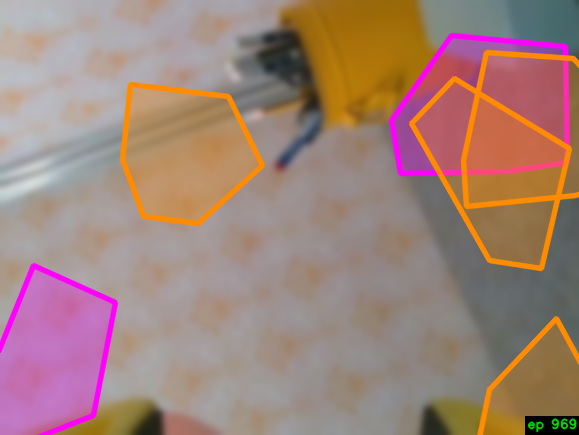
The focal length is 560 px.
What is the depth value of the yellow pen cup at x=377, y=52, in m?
Approximately 0.359 metres
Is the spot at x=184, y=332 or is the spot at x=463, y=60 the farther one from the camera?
The spot at x=184, y=332
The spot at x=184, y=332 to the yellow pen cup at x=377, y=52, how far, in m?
Approximately 0.466 metres
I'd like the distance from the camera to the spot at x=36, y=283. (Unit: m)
Approximately 0.732 metres
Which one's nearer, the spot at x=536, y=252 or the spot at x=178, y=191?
The spot at x=536, y=252
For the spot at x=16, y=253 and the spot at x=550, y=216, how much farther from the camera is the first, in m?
Approximately 0.380 metres
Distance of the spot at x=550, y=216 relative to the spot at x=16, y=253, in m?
Approximately 0.659 metres
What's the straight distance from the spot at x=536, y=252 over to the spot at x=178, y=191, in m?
Approximately 0.487 metres
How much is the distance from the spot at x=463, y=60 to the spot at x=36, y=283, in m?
Approximately 0.604 metres
